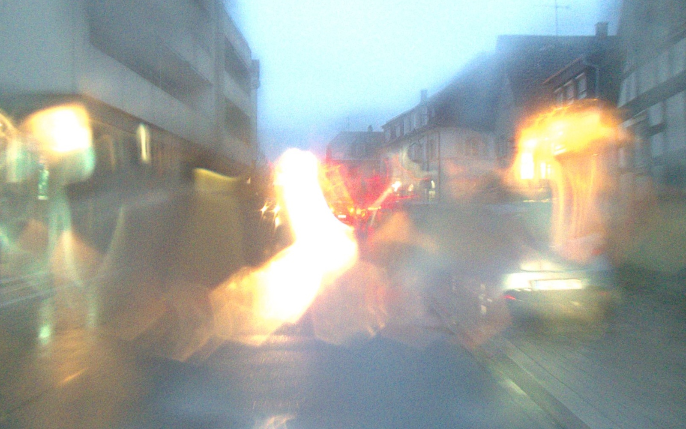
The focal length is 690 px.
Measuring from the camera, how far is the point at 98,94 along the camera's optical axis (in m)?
18.3

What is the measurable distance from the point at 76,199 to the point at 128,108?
118 inches

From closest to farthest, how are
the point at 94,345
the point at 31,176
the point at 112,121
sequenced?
the point at 94,345, the point at 31,176, the point at 112,121

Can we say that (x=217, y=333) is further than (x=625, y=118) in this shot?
No

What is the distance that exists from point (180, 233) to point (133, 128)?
6.32m

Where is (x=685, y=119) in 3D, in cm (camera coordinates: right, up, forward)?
(699, 184, 1403)

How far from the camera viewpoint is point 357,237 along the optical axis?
152 ft

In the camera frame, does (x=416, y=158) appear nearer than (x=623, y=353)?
No

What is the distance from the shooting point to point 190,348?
23.6ft

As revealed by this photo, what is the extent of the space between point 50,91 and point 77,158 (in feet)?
11.3

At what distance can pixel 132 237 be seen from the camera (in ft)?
87.0

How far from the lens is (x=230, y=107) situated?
3625cm

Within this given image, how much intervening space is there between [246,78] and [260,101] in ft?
19.4

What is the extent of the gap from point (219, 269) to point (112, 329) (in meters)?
18.9

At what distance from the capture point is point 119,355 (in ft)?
23.0

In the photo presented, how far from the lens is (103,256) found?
18.7 metres

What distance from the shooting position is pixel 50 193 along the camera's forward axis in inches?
784

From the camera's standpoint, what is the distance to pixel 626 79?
17.7m

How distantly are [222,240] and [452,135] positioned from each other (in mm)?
33804

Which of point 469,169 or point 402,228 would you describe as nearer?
point 402,228

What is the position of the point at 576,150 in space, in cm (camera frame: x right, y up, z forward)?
(895, 235, 2636)

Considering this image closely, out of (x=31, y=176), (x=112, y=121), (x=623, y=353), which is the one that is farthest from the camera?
(x=112, y=121)

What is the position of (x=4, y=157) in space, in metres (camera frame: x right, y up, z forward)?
(-8.71, 1.40, 17.83)
